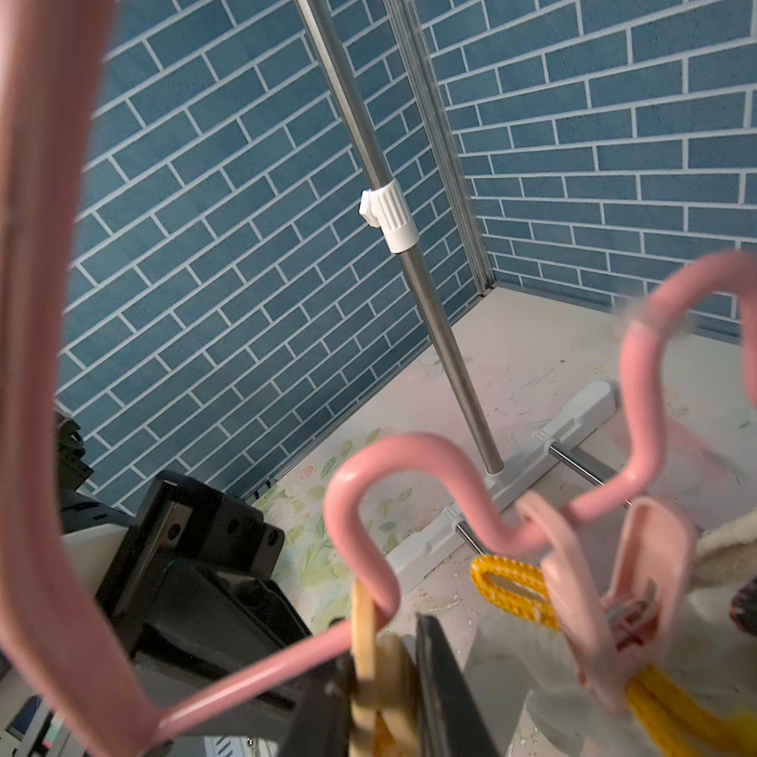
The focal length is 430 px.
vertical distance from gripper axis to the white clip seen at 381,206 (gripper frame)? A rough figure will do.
6 centimetres up
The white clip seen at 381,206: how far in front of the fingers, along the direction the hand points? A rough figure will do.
Approx. 32 centimetres
